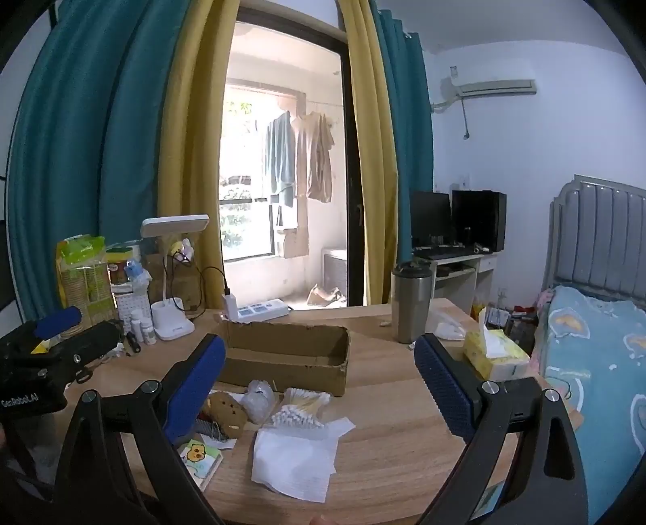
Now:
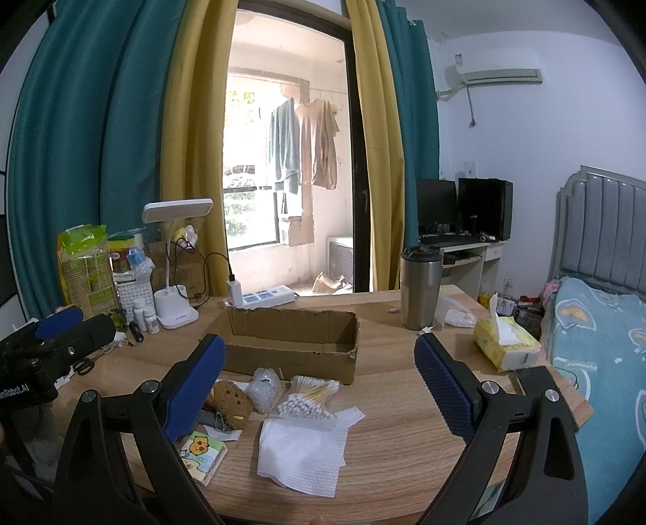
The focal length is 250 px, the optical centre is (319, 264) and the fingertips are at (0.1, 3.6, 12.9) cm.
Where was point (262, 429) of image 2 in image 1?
[256, 439]
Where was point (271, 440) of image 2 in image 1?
[265, 449]
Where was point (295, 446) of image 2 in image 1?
[288, 455]
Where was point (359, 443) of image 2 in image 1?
[349, 451]
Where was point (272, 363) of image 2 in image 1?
[266, 375]
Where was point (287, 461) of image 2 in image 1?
[280, 469]
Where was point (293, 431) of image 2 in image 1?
[286, 440]
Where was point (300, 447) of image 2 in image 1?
[292, 456]
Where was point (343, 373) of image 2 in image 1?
[334, 386]
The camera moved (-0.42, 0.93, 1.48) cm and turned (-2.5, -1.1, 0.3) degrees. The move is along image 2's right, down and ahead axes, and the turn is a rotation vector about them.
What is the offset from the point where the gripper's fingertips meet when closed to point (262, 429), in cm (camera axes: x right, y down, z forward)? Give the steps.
In image 1: (256, 439)
Lens distortion: too large to triangulate
Depth ≈ 24.9 cm
Right of the camera ≈ -6.9 cm
Down from the camera ≈ 20.2 cm
Offset = (right, down, depth) − fingertips = (-6.9, 20.2, 24.9) − (0.1, 3.6, 12.9) = (-7.0, 16.6, 12.0) cm
Between the fingers? no
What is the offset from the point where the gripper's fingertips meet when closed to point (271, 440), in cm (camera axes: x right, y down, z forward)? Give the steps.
In image 1: (265, 449)
Lens distortion: too large to triangulate
Depth ≈ 23.4 cm
Right of the camera ≈ -5.5 cm
Down from the camera ≈ 20.6 cm
Offset = (right, down, depth) − fingertips = (-5.5, 20.6, 23.4) − (0.1, 3.6, 12.9) = (-5.6, 17.0, 10.5) cm
Between the fingers? no
